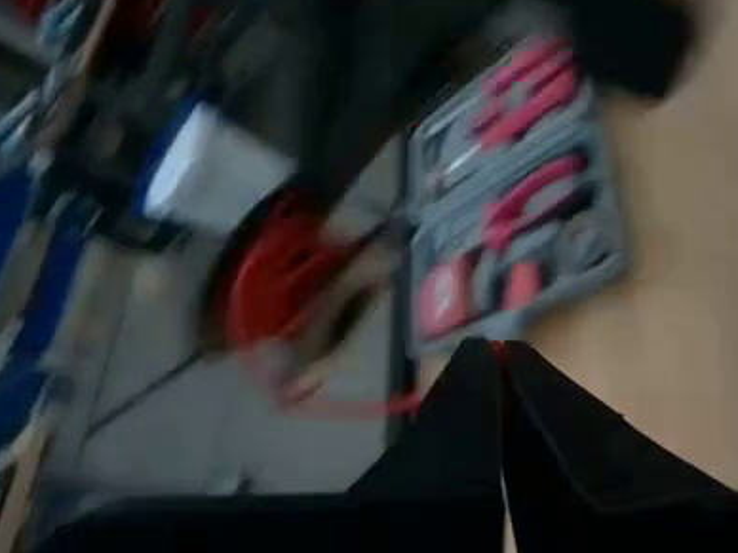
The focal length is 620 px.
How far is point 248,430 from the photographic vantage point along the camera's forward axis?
261.1 cm

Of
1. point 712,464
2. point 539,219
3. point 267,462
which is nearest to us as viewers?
point 712,464

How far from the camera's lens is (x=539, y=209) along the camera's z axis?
444 mm

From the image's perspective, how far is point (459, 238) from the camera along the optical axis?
512 mm

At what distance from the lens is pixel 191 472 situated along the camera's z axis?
296.2cm

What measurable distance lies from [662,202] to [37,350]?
4.895 m

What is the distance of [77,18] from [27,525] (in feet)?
8.511

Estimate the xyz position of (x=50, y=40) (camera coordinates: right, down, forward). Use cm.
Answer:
(-171.6, -128.9, 356.7)

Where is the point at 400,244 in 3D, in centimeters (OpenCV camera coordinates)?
(3.2, -3.1, 59.1)

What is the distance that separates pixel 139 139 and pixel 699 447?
368.5 cm

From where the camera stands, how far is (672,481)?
0.185 ft

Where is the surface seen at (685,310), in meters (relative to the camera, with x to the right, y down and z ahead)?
(0.186, 0.020, 0.341)

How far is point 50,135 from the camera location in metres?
3.422

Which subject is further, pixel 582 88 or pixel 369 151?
pixel 582 88

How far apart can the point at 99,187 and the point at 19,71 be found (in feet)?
4.408

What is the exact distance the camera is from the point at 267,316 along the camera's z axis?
0.605 feet

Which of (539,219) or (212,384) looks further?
(212,384)

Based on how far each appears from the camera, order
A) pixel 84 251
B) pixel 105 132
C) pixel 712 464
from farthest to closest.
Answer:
pixel 84 251
pixel 105 132
pixel 712 464

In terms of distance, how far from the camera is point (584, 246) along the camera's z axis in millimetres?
399

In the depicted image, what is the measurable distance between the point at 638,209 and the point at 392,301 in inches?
9.83

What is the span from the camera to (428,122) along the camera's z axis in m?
0.621

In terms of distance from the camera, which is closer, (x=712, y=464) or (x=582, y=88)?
(x=712, y=464)

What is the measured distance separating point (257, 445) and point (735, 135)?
7.757 feet
